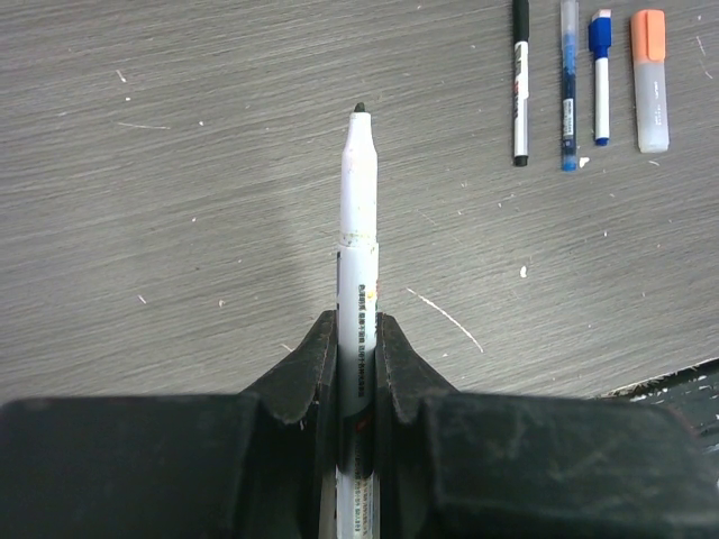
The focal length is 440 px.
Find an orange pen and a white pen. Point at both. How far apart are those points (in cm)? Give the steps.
Orange pen: at (647, 21), depth ≈ 35.7 cm
White pen: at (357, 253), depth ≈ 10.2 cm
Gap in the image plane ≈ 31.0 cm
Depth gap = 35.7 - 10.2 = 25.5 cm
Distance = sqrt(gap in the image plane^2 + depth gap^2) = sqrt(31.0^2 + 25.5^2) = 40.1 cm
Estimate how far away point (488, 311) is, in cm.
35.1
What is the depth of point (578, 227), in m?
0.362
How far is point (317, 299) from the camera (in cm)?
33.6
